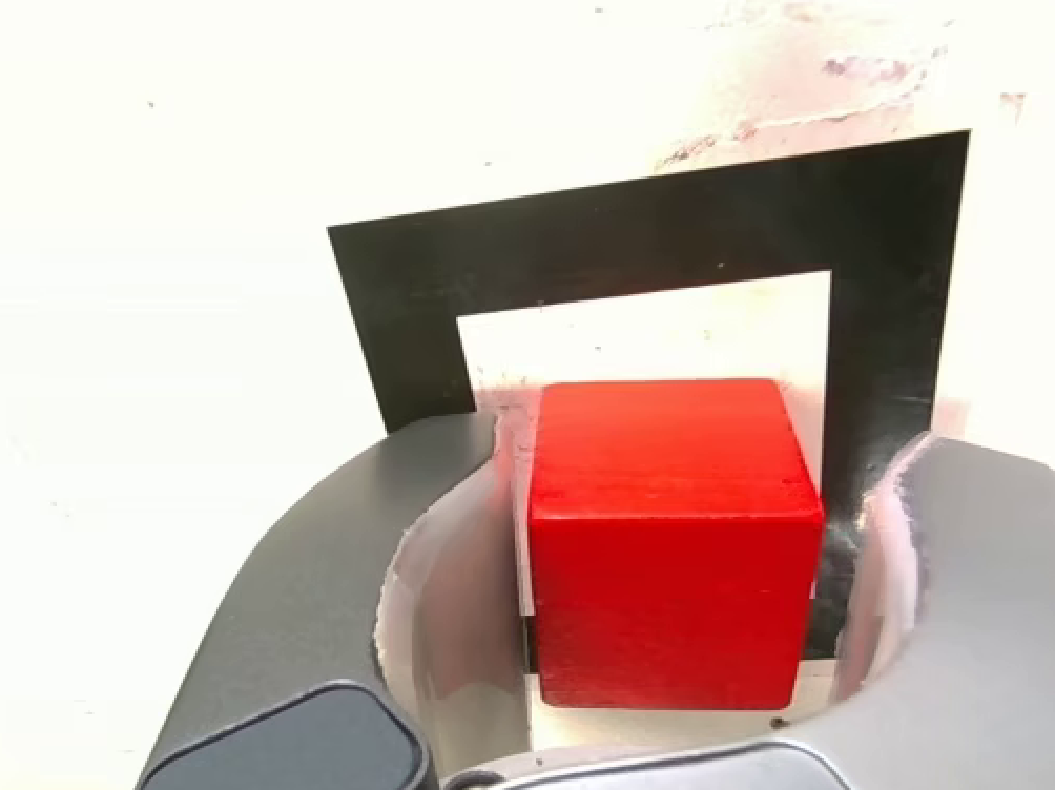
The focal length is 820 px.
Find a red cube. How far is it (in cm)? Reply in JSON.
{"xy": [675, 513], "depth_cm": 11.1}
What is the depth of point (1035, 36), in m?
0.109
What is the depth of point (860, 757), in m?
0.059
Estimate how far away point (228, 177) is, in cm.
13.1
